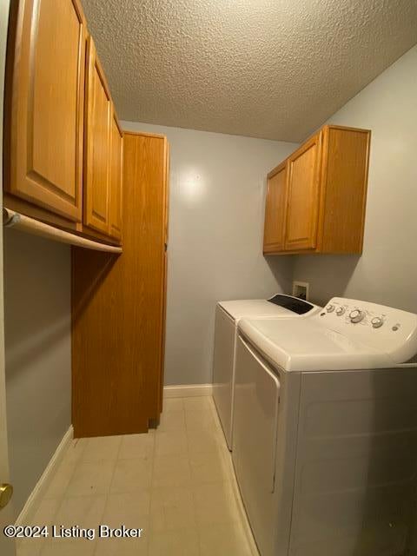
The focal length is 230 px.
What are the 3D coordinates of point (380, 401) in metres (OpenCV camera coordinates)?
(0.66, 0.48, 0.87)

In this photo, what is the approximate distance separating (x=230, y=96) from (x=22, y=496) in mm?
2574

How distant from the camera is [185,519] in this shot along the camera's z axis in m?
1.12

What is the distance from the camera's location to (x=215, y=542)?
103 cm

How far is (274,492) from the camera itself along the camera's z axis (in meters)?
0.84

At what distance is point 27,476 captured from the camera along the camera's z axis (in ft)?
3.61

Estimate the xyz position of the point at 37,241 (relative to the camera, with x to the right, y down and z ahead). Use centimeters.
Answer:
(-89, -19, 118)

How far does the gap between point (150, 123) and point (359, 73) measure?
1.53 m

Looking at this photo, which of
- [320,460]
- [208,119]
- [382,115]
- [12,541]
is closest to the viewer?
[12,541]

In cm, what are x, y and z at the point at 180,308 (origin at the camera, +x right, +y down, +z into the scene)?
(-27, 29, 212)

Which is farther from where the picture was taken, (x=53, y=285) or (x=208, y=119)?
(x=208, y=119)

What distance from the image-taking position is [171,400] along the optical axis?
2.09 metres

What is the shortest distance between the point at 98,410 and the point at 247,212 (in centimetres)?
204

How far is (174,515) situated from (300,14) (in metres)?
2.51

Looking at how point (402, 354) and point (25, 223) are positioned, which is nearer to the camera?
point (25, 223)

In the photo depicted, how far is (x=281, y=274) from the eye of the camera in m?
2.27

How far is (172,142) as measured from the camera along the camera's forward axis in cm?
200

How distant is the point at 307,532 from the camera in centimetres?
86

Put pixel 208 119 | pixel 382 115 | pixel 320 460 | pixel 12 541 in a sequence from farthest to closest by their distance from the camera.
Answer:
pixel 208 119, pixel 382 115, pixel 320 460, pixel 12 541

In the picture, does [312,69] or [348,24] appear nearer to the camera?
[348,24]

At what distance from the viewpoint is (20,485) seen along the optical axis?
1046 millimetres

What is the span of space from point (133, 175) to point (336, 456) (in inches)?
71.4

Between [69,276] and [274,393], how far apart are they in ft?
4.79
